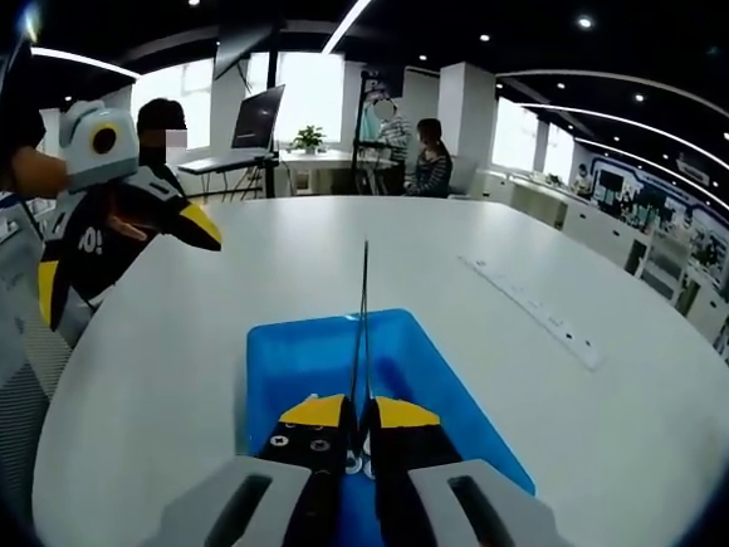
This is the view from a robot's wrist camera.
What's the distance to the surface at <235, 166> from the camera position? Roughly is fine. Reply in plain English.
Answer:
From the lens, the surface at <235, 166> is about 67cm away.
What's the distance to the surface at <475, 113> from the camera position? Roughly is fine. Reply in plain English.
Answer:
From the lens, the surface at <475, 113> is about 340cm away.
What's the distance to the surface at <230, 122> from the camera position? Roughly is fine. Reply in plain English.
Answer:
From the lens, the surface at <230, 122> is about 337cm away.
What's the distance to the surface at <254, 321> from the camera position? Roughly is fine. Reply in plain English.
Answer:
From the lens, the surface at <254, 321> is about 25cm away.
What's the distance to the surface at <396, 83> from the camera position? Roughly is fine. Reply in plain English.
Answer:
From the lens, the surface at <396, 83> is about 147cm away.
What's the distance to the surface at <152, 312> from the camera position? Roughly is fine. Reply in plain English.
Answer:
From the lens, the surface at <152, 312> is about 24cm away.
